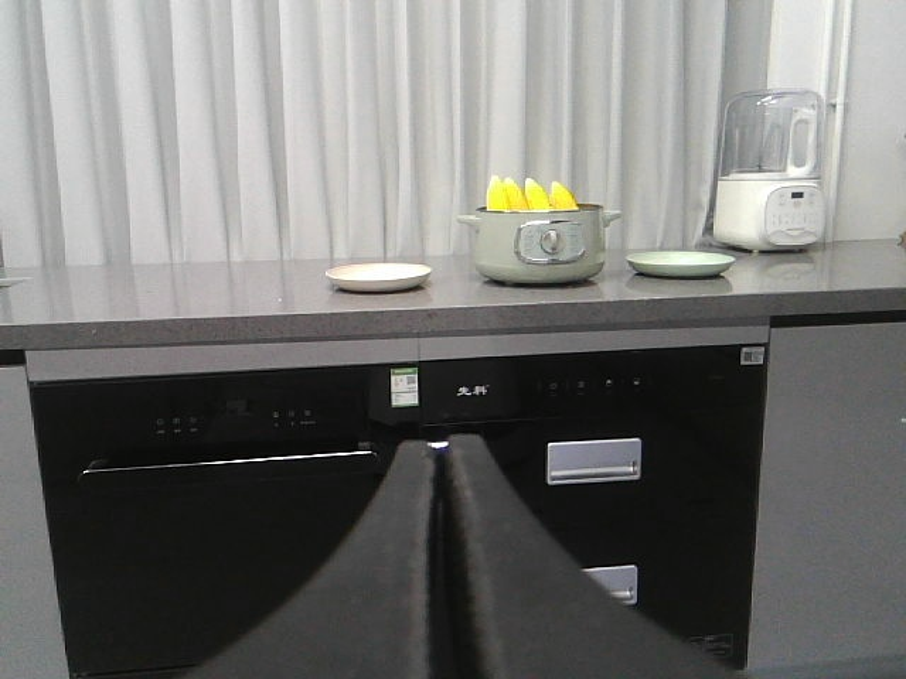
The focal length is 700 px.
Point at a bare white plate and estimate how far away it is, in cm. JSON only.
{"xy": [705, 268], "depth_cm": 126.5}
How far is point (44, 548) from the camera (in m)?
1.109
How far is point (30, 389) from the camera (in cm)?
107.0
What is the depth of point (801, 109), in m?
1.566
